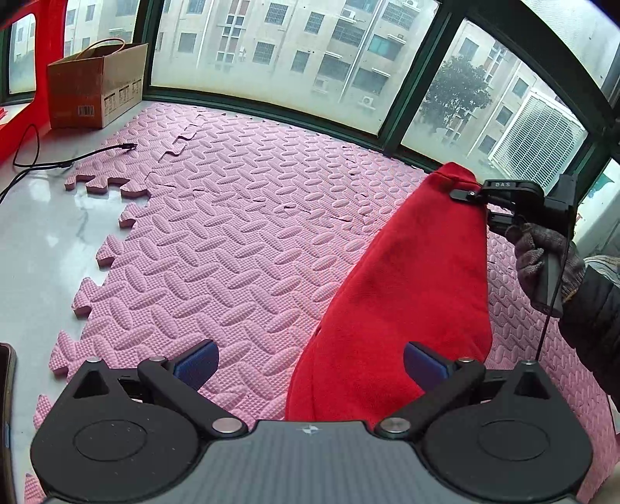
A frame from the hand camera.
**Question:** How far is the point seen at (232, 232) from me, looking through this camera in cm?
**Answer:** ~28.4 centimeters.

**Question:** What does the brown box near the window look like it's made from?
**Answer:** Cardboard

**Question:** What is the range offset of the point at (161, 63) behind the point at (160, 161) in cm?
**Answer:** ~12.1 centimeters.

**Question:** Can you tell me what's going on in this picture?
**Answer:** A gloved hand holds a black gripping device that is lifting one end of a red cloth off a pink textured mat, beside large windows facing a building.

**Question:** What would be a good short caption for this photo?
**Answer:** Gripping cloth by the window

